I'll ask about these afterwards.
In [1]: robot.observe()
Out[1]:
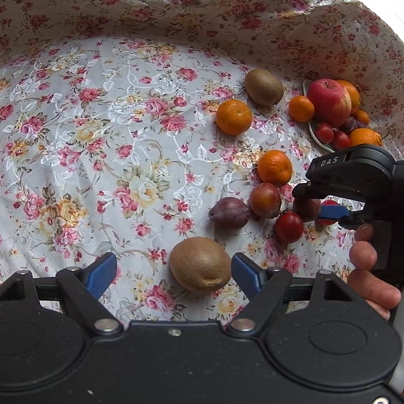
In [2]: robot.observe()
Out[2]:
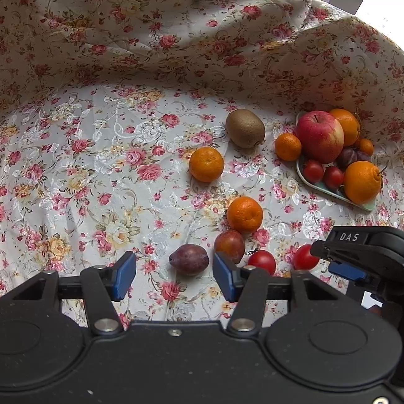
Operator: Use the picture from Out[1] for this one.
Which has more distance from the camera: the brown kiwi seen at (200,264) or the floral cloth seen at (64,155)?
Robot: The floral cloth
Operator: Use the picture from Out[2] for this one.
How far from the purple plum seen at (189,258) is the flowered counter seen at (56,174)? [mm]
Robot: Roughly 208 millimeters
